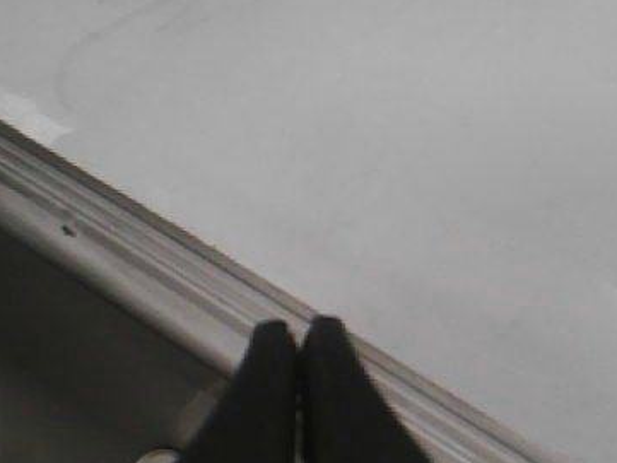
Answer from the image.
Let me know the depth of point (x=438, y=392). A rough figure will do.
149 mm
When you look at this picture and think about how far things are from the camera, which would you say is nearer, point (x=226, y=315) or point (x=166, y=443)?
point (x=226, y=315)
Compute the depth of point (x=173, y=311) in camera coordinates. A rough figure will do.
174 mm
